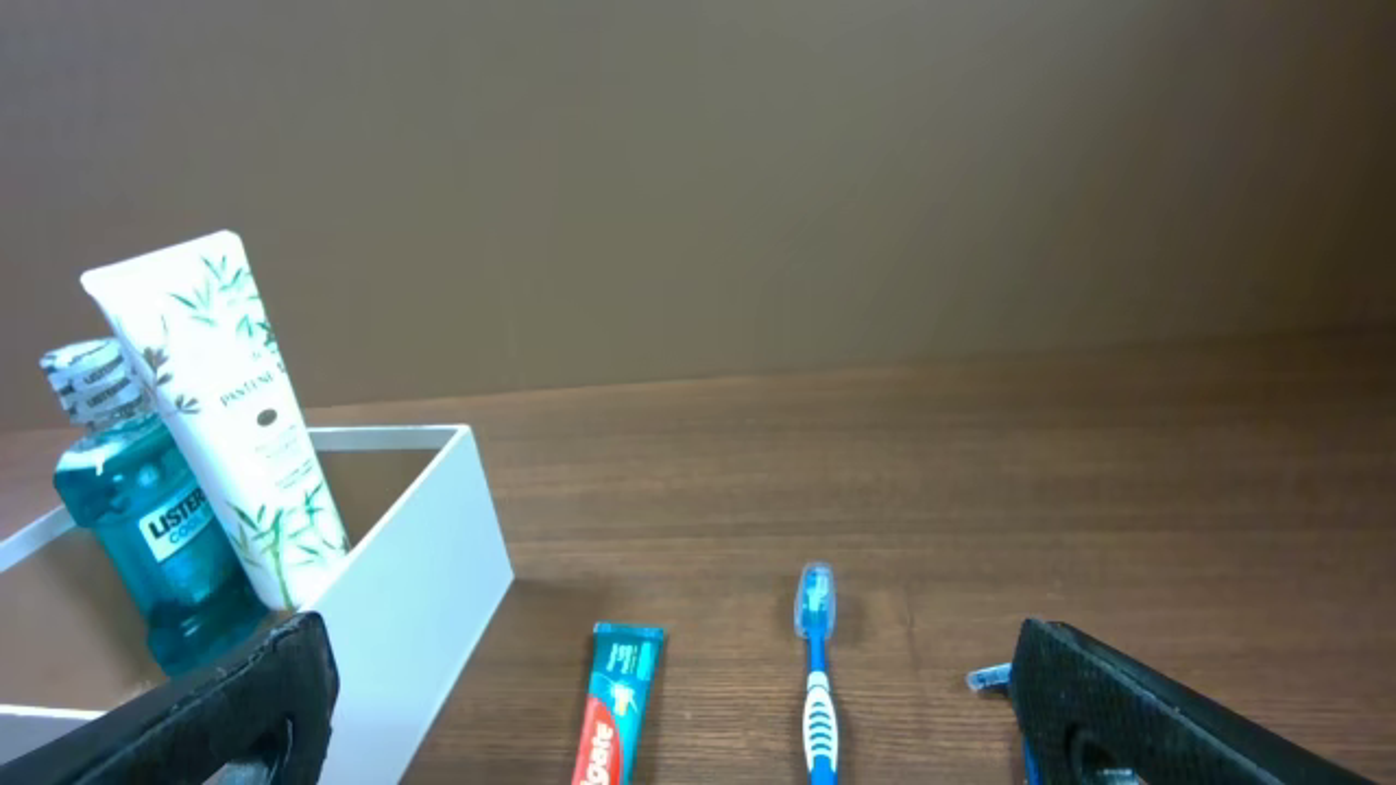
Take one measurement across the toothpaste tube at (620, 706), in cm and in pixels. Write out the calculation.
Physical span ~ 2.4 cm
Edge pixels: (588, 702), (644, 710)
Span in pixels = sqrt((644 - 588)**2 + (710 - 702)**2) = 57 px
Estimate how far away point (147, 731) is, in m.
0.062
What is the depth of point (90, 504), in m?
0.313
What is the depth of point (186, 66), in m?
0.540
